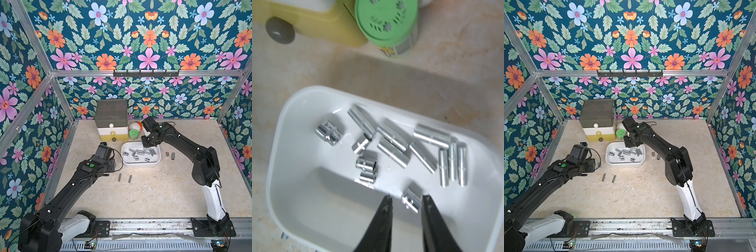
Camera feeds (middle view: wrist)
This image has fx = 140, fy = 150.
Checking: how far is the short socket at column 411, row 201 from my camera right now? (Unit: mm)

roughly 198 mm

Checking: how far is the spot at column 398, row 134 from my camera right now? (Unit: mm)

roughly 198 mm

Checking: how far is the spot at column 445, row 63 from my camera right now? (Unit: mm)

roughly 176 mm

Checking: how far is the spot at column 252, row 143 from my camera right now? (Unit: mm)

roughly 279 mm

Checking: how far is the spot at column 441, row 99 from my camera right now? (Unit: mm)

roughly 180 mm

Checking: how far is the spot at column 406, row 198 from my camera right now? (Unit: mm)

roughly 200 mm

